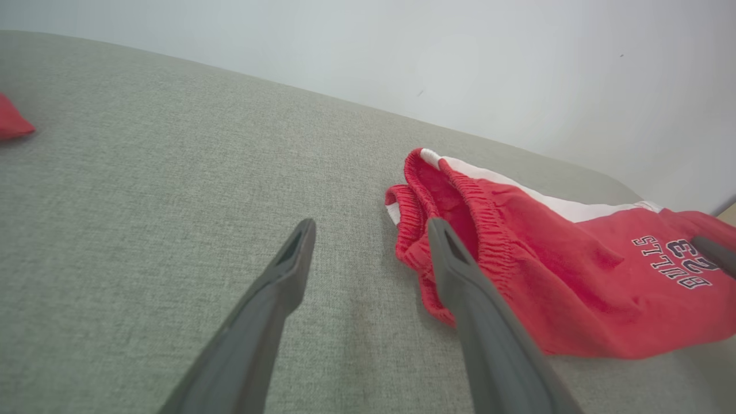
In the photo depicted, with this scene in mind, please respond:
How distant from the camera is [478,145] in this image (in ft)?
1.35

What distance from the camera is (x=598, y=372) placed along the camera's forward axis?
18.6 centimetres

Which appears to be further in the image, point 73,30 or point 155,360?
point 73,30

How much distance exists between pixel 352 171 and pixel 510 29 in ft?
1.69

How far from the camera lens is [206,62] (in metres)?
0.50

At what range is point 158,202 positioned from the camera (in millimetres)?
163

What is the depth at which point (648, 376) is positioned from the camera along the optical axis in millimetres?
199

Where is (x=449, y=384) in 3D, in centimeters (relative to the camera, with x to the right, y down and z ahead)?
(4.3, 8.9, 15.1)

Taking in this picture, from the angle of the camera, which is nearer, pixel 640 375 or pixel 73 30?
pixel 640 375

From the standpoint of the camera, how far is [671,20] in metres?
0.54

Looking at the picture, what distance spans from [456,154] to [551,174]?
0.19 meters

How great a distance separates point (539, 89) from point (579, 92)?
10.8 cm

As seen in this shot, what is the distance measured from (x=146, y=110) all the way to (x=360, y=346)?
0.817 ft

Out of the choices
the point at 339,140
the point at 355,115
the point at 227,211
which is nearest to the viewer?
the point at 227,211

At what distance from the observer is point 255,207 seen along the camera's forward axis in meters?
0.18

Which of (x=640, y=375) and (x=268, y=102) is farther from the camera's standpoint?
(x=268, y=102)

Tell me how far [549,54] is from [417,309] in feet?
2.15

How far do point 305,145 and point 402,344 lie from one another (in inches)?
7.26

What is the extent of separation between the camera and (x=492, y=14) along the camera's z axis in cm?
50.8

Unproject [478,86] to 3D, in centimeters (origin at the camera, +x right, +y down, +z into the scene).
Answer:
(23.1, -28.7, 59.3)

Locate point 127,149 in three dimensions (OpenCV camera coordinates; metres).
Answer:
(-0.164, -0.048, 0.184)

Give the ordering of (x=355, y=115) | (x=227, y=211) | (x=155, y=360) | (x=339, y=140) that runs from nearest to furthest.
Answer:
(x=155, y=360)
(x=227, y=211)
(x=339, y=140)
(x=355, y=115)

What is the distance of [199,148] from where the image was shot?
207 mm
